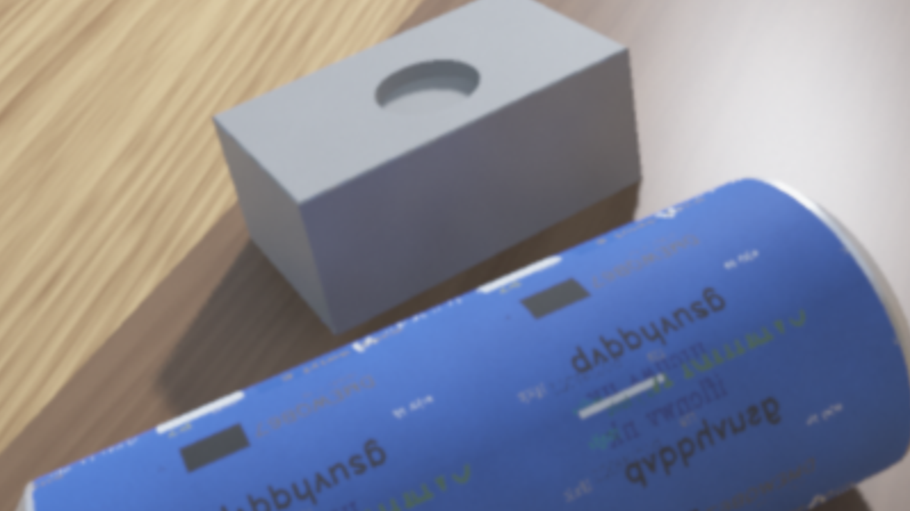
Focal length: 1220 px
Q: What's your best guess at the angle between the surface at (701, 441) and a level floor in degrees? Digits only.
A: 63
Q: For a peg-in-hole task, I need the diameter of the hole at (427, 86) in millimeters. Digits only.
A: 25
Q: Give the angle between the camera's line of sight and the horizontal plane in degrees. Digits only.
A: 37
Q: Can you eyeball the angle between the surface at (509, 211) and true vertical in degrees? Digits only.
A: 0
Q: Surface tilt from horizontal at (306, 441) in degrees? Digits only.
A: 11
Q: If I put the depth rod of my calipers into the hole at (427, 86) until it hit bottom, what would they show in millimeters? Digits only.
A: 5
